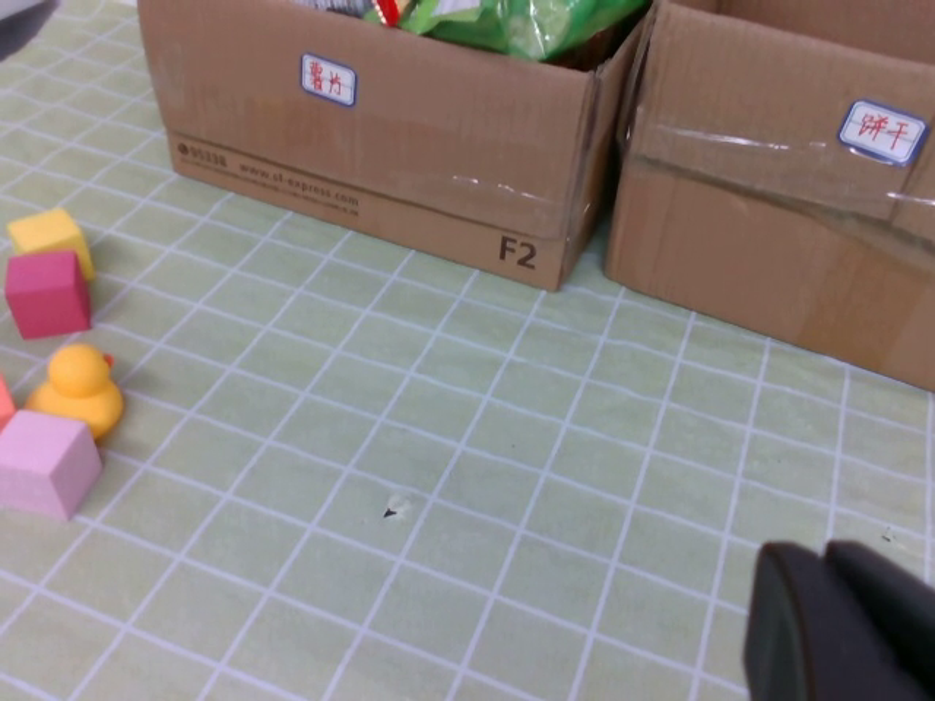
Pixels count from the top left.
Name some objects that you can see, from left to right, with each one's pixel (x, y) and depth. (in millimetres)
1. pink cube: [47, 294], 502 mm
2. pink cube: [48, 465], 409 mm
3. yellow cube: [54, 230], 540 mm
4. yellow rubber duck: [79, 386], 452 mm
5. brown cardboard box: [495, 164], 527 mm
6. brown cardboard box: [777, 180], 483 mm

